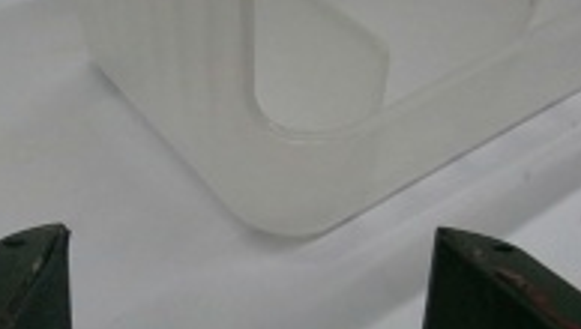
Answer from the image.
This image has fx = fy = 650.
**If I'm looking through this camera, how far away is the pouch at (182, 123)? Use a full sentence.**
I can't tell, because I don't see any pouch.

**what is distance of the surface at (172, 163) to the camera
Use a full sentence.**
The surface at (172, 163) lies at roughly 220 millimeters from the camera.

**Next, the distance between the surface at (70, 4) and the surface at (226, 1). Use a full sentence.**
The distance of the surface at (70, 4) from the surface at (226, 1) is about 157 millimeters.

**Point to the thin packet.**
I'd need a view that shows the thin packet, and this one doesn't.

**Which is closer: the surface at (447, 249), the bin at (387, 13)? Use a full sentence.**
Looking at the surface at (447, 249) and the bin at (387, 13), the camera sits closer to the surface at (447, 249).

